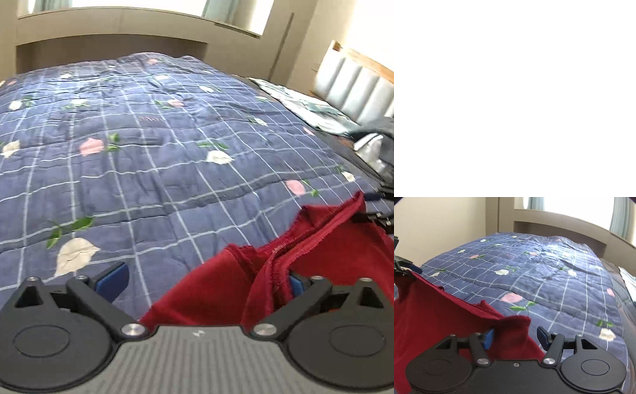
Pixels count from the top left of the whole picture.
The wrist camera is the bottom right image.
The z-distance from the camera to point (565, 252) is 57.7cm.
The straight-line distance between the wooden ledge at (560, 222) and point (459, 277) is 143.6cm.
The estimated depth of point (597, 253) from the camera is 118.2cm.
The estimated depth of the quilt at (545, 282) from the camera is 32.6cm.
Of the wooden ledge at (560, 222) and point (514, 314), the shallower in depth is point (514, 314).
